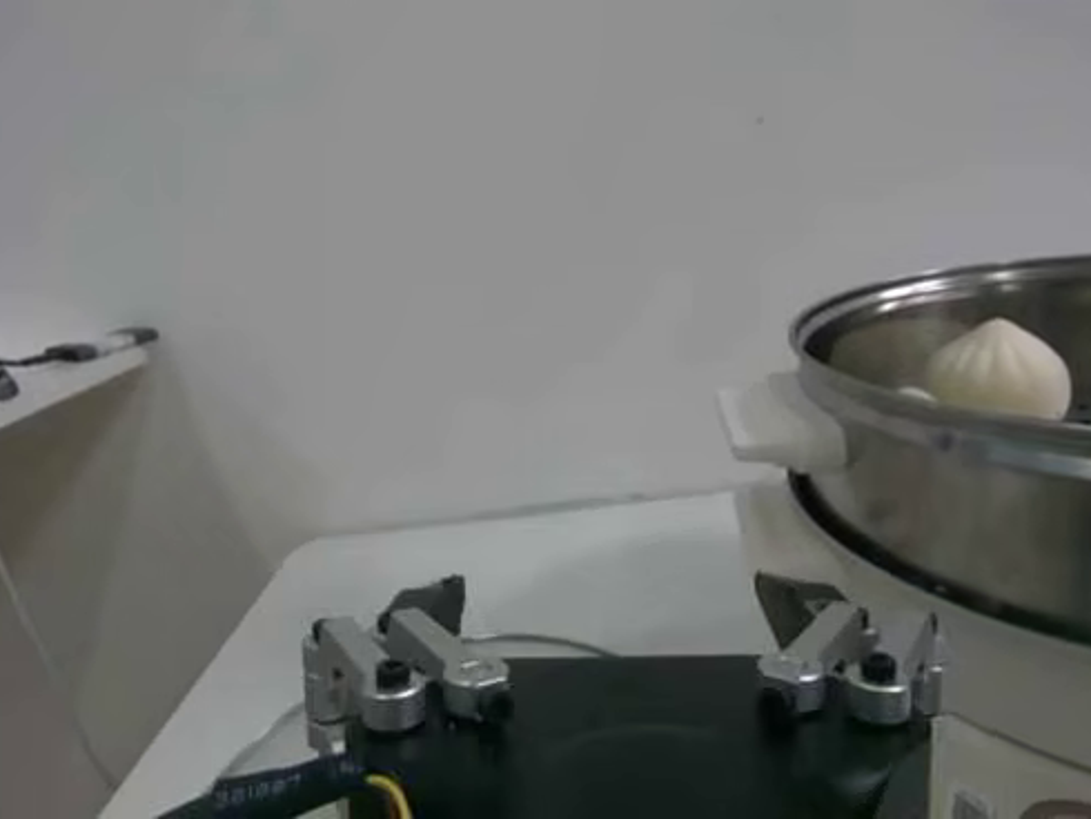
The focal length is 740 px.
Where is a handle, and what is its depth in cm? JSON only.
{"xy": [782, 432], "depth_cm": 30.7}
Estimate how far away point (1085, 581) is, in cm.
22.6
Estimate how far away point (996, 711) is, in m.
0.265
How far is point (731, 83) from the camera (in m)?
0.581
